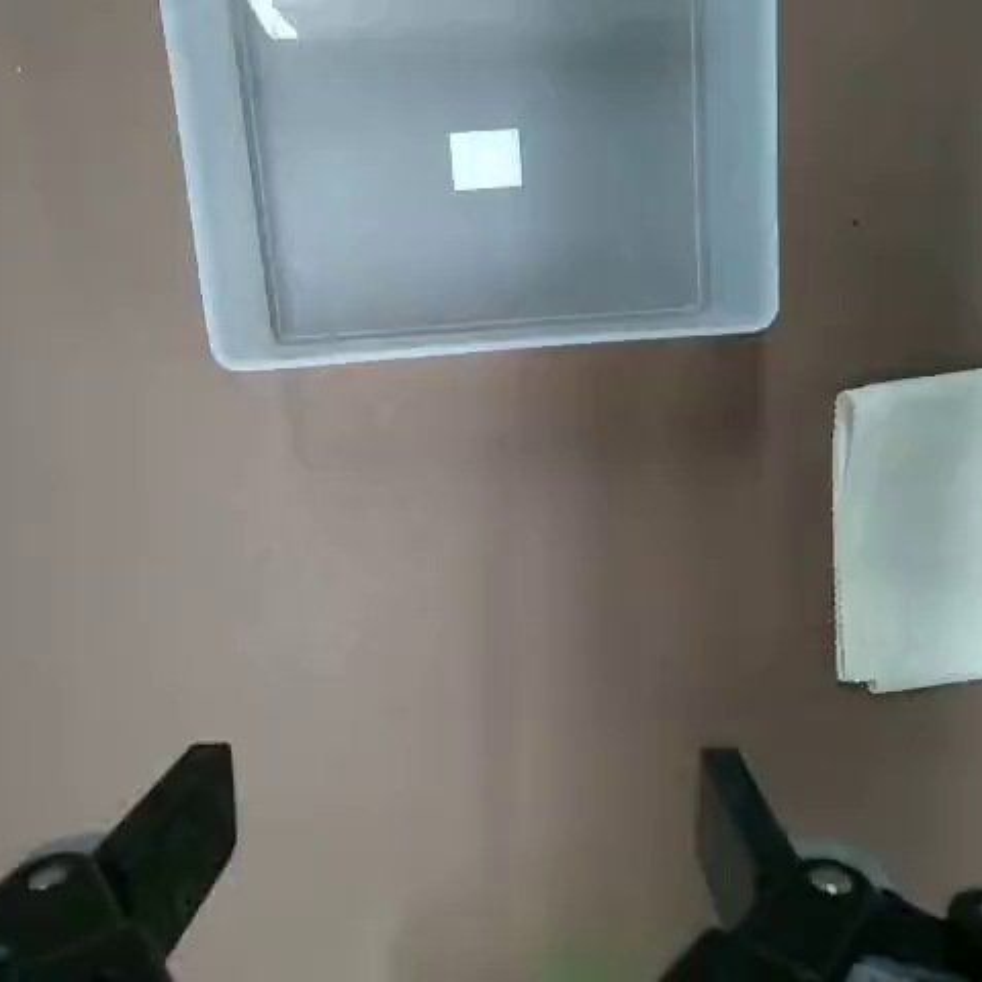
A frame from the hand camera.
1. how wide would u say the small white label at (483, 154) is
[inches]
about 1.8 inches
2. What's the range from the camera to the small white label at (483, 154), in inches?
about 20.7 inches
